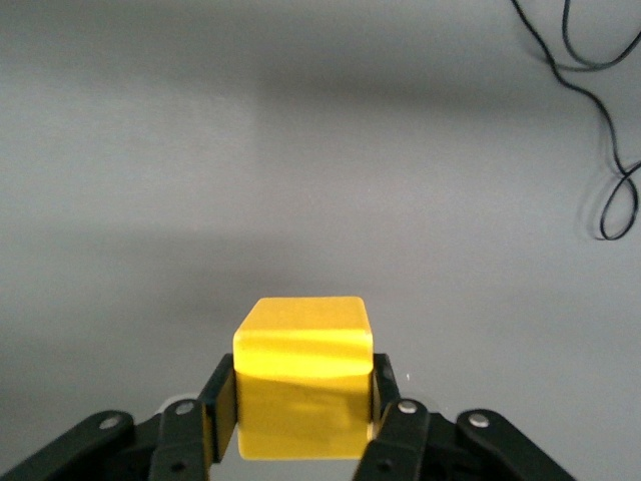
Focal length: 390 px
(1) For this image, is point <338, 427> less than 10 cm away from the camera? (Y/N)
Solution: N.
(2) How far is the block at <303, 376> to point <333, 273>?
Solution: Approximately 31.5 cm.
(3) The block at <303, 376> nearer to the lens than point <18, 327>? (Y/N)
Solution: Y.
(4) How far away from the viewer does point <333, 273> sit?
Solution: Approximately 45.0 cm.
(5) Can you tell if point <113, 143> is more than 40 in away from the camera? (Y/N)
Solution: N.
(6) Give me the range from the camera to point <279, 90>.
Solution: Approximately 41.3 cm.
